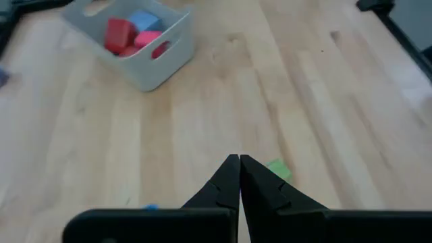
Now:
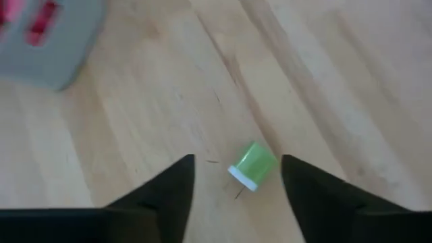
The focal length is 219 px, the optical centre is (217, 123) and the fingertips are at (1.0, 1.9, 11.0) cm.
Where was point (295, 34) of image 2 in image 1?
[323, 103]
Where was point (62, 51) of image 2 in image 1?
[161, 69]
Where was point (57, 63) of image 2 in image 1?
[154, 74]
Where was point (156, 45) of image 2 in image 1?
[222, 84]
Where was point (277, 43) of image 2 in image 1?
[308, 106]
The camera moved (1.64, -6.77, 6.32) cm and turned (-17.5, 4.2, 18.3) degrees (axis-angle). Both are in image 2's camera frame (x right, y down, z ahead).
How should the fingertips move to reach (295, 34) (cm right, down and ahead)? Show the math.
Match in image 1: (323, 103)
Lens distortion: small
Corrected for the turn = (323, 103) rotated by (17.5, -4.2, -18.3) degrees = (290, 1)
Parallax in y = 1 - 34 = -33 px
Pixels from centre = 1 - 123 = -122 px
Depth = (focal length · move down - pixels from centre · move ahead) / parallax = (219 · (-6.77) - (-122) · 6.32) / (-33) = (-1482.63 - (-771.04)) / (-33) = -711.59 / (-33) = 21.6 cm
Right of the camera = (x - centre x) · depth / focal length = (295 - 217) · 21.6 / 219 = 7.7 cm
Down from the camera = (y - centre y) · depth / focal length = (34 - 123) · 21.6 / 219 = -8.8 cm
From the fingertips = (right, down, depth) - fingertips = (7.7, -8.8, 21.6) - (1.0, 1.9, 11.0) = (6.7, -10.7, 10.6) cm
If I closed now, would that point be between the fingertips? no
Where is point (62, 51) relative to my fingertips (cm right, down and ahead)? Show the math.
Match in image 1: (161, 69)
Lens distortion: small
Corrected for the turn = (161, 69) rotated by (17.5, -4.2, -18.3) degrees = (108, 16)
Parallax in x = 108 - 62 = 46 px
Pixels from centre = 108 - 217 = -109 px
Depth = (focal length · move right - pixels from centre · move ahead) / parallax = (219 · 1.64 - (-109) · 6.32) / 46 = (359.16 - (-688.88)) / 46 = 1048.04 / 46 = 22.8 cm
Right of the camera ≈ -16.4 cm
Down from the camera ≈ -7.6 cm
From the fingertips = (right, down, depth) - fingertips = (-16.4, -7.6, 22.8) - (1.0, 1.9, 11.0) = (-17.4, -9.5, 11.8) cm
If I closed now, would that point be between the fingertips? no
